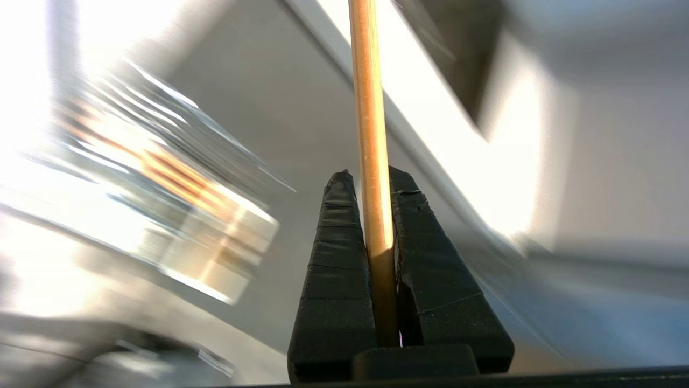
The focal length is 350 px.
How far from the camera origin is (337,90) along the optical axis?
50.1 centimetres
